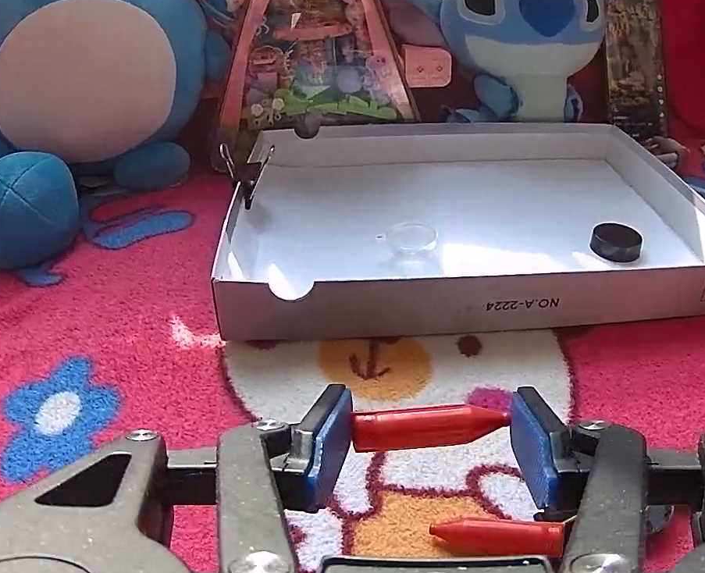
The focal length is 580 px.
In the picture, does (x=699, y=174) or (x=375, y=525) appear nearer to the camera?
(x=375, y=525)

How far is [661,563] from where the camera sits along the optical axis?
0.170m

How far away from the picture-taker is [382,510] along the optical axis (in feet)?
0.668

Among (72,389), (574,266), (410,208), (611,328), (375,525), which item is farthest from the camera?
(410,208)

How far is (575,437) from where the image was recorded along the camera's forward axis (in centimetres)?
10.3

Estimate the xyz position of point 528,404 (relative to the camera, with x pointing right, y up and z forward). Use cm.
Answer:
(4.0, -2.7, 12.8)

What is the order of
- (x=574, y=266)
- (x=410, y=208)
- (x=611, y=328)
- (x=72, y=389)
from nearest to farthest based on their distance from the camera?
(x=72, y=389) < (x=611, y=328) < (x=574, y=266) < (x=410, y=208)

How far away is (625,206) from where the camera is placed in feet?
1.302

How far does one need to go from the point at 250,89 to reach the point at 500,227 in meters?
0.234

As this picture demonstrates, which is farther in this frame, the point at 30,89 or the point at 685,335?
the point at 30,89

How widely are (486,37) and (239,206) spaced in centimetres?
24.3

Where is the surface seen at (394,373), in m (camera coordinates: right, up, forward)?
(0.019, -0.040, 0.264)

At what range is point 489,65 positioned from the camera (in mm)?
453

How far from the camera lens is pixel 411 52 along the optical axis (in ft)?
1.516

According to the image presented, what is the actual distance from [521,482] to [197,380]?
151 mm

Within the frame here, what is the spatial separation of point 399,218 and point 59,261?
0.228 meters

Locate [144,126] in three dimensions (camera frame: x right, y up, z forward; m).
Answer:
(-0.164, 0.120, 0.420)

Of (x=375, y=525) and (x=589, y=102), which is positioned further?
(x=589, y=102)

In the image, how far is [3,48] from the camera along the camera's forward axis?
1.121 ft

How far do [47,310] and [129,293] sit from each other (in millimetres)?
52

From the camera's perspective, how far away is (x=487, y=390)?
25.3 cm

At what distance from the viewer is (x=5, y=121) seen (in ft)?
1.209

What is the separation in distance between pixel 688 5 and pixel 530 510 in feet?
1.867
